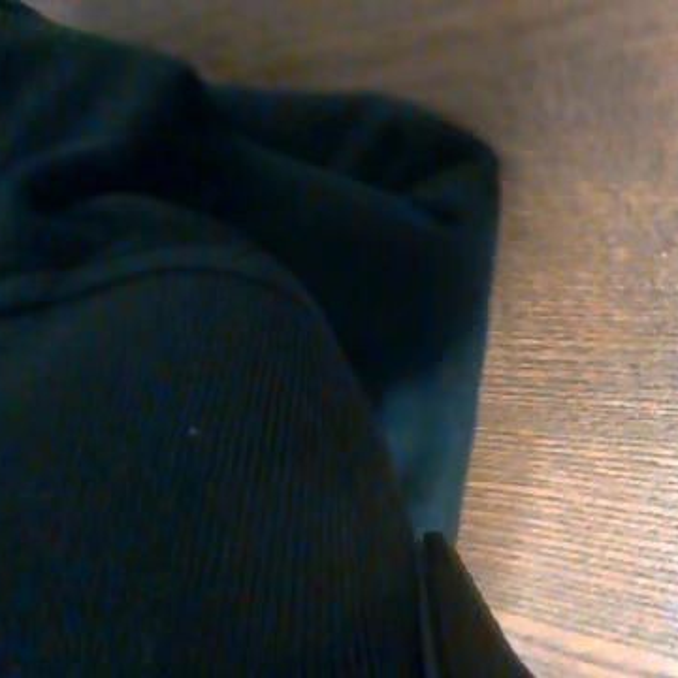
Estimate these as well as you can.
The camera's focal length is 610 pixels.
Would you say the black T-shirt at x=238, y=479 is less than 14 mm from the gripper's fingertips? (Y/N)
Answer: N.
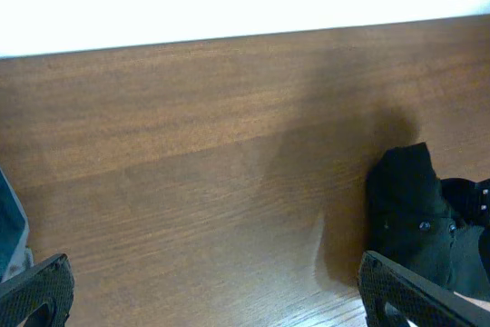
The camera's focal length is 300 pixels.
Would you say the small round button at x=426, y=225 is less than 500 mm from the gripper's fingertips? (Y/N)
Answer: Y.
